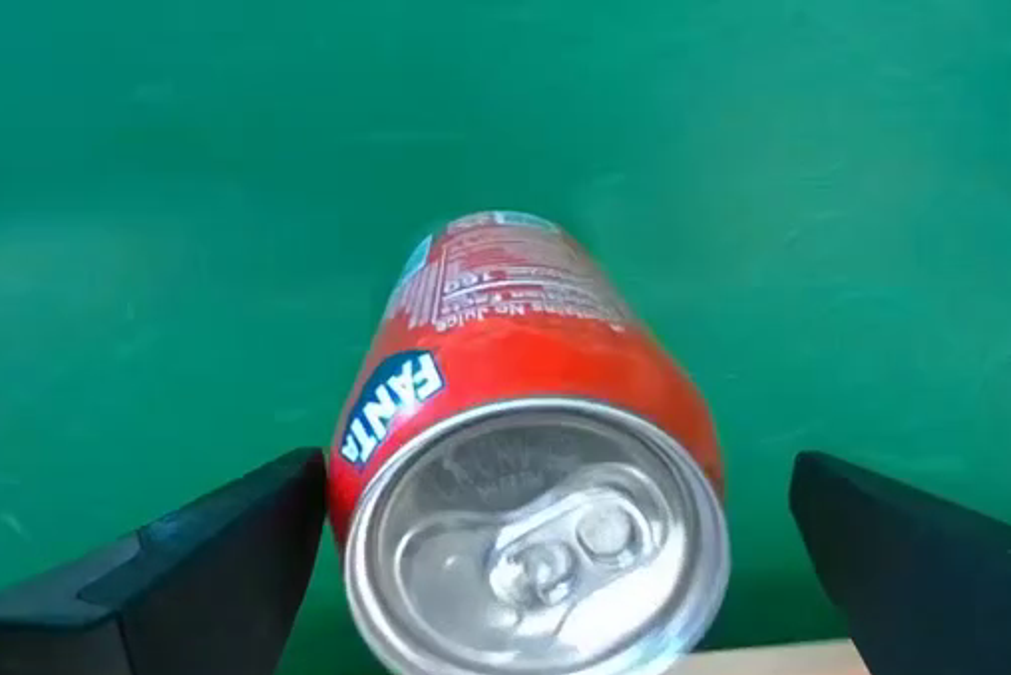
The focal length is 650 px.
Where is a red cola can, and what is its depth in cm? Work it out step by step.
Position in the image: (530, 526)
Edge pixels: (329, 477), (715, 445)
Span in pixels = sqrt((715 - 329)^2 + (477 - 445)^2) = 387 px
Actual span: about 5.7 cm
Depth = focal length * actual span / span in pixels = 650 * 5.7 / 387 = 9.6 cm
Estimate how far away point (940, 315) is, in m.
0.219
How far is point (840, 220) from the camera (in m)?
0.204
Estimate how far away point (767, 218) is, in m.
0.202
